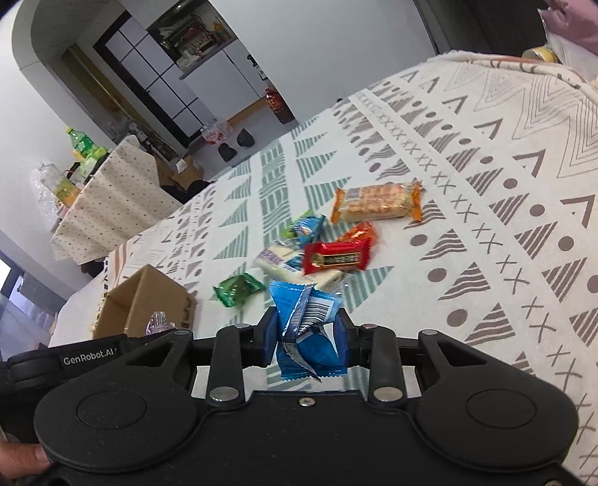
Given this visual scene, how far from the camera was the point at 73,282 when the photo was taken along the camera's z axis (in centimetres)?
128.6

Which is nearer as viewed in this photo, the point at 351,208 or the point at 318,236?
the point at 351,208

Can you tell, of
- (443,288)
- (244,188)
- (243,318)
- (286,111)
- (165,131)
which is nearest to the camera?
(443,288)

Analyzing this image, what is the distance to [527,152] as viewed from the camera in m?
0.224

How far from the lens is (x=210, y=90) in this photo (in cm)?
221.5

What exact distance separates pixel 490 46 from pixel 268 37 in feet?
3.539

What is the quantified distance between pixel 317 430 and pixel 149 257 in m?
0.701

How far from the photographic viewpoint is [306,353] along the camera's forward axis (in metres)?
0.125

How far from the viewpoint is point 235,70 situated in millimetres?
2116

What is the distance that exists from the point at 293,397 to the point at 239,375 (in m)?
0.016

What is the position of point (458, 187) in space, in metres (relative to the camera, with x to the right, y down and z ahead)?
(0.162, -0.063, 0.262)

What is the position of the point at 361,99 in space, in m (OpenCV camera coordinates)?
(0.107, -0.286, 0.485)

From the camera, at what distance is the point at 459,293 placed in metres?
0.201

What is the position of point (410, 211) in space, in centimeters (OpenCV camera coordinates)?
(10.7, -3.5, 27.2)

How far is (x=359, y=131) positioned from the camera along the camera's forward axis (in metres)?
0.422

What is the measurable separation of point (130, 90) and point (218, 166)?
1.827m

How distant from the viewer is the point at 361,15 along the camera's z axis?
101.2 cm

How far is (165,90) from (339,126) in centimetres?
303.7

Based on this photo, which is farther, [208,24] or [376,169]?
[208,24]

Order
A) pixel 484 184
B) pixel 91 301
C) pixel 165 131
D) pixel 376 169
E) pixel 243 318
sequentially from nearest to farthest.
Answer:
pixel 484 184
pixel 243 318
pixel 376 169
pixel 91 301
pixel 165 131

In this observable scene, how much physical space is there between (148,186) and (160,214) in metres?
0.117

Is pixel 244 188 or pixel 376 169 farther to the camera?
pixel 244 188

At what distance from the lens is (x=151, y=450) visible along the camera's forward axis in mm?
34
